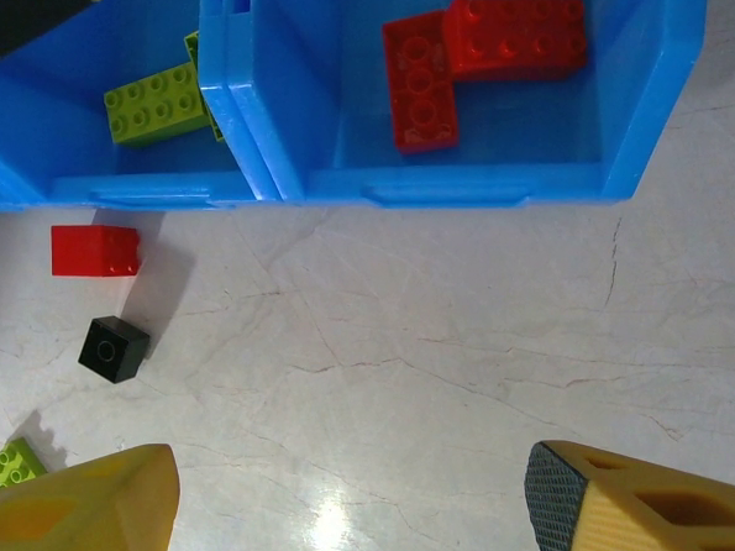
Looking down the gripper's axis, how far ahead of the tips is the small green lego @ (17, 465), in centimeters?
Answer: The small green lego @ (17, 465): 18.3 cm.
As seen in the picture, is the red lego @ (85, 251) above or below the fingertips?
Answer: In the picture, the red lego @ (85, 251) is above the fingertips.
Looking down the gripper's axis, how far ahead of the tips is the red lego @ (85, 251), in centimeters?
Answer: The red lego @ (85, 251): 20.4 cm.
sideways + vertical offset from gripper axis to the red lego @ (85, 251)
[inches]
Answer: The sideways and vertical offset from the gripper's axis to the red lego @ (85, 251) is 6.3 in left and 1.5 in down.
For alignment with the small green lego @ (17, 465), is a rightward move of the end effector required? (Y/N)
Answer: N
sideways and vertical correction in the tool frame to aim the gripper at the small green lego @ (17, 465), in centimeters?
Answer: The in-plane displacement from the gripper axis to the small green lego @ (17, 465) amounts to 23.6 cm left and 19.3 cm down.
